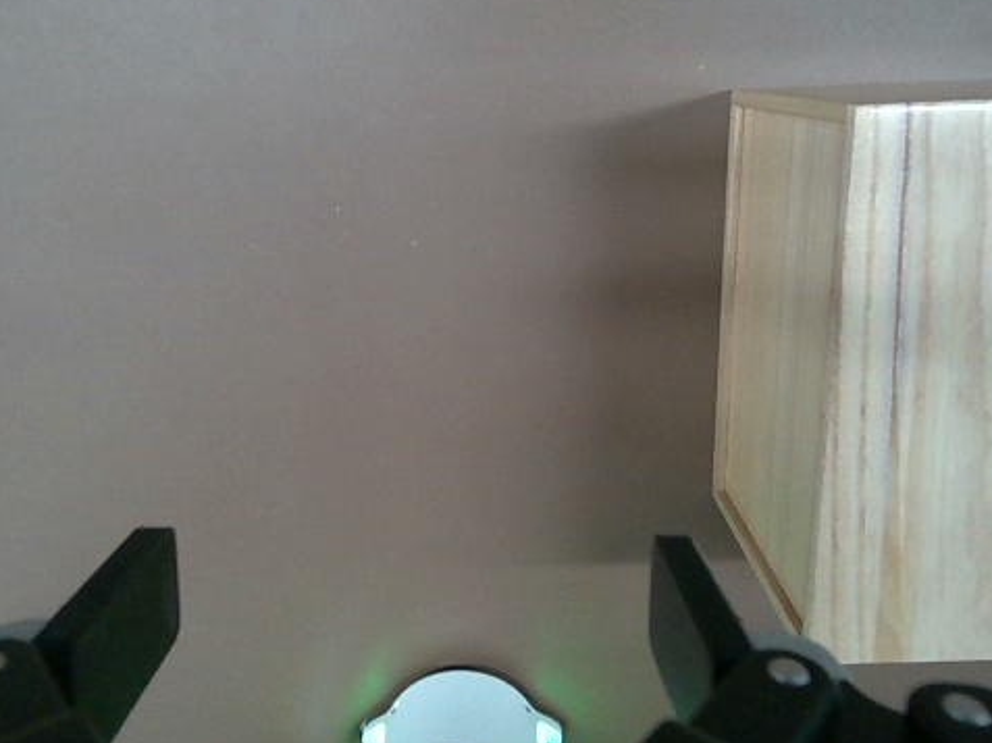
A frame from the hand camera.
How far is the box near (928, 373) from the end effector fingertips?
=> 39 centimeters
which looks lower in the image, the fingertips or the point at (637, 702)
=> the point at (637, 702)
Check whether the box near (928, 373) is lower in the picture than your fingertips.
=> no
